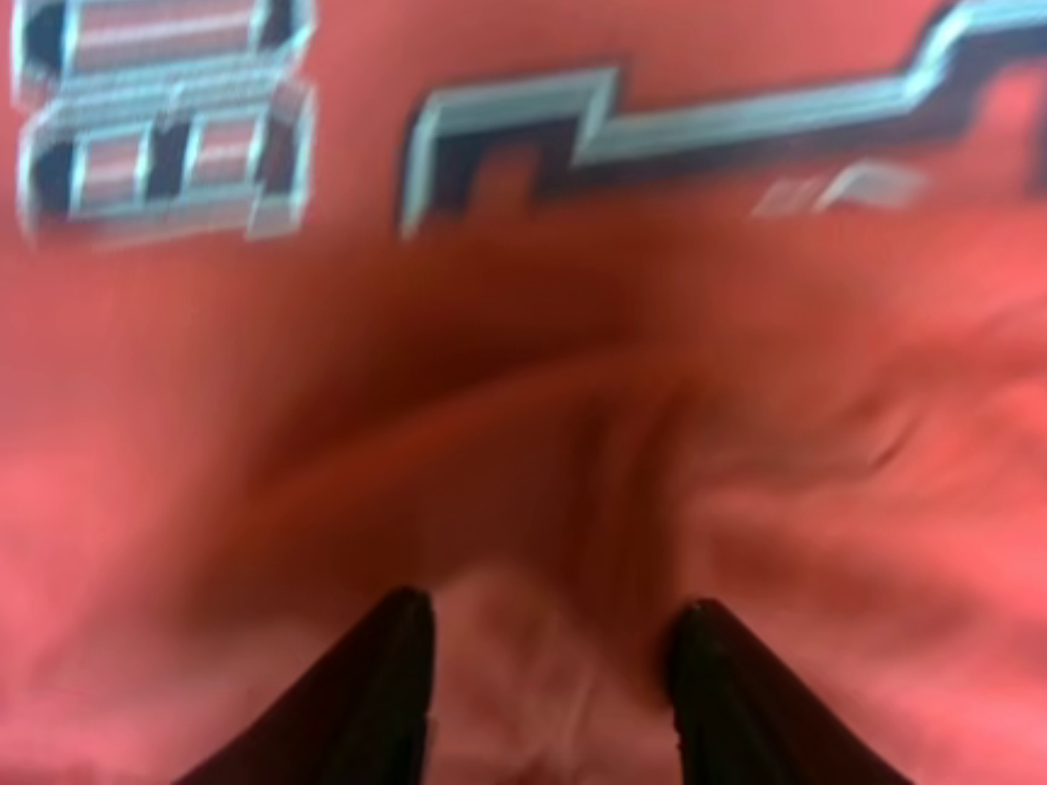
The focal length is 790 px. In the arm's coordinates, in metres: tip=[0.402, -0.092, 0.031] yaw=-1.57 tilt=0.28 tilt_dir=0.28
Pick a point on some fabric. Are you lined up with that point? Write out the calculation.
Fabric: pixel (931, 425)
Spot straight below the gripper: (570, 530)
Gap right in the picture: about 0.056 m
Gap up in the picture: about 0.018 m
Picture right, in the arm's axes = (cos(yaw), sin(yaw)) = (cos(-1.57), sin(-1.57)) = (0.001, -1.000)
Picture up, in the arm's axes = (-sin(yaw), cos(yaw)) = (1.000, 0.001)
Move = gap right * picture right + gap up * picture up = 0.056 * (0.001, -1.000) + 0.018 * (1.000, 0.001) = (0.018, -0.056) m
New position = tip + move = (0.402, -0.092) + (0.018, -0.056) = (0.420, -0.148) m
Length of the move = sqrt(0.018^2 + (-0.056)^2) = 0.059 m
Lined up (within 0.02 m)? 0.059 >= 0.02, so no
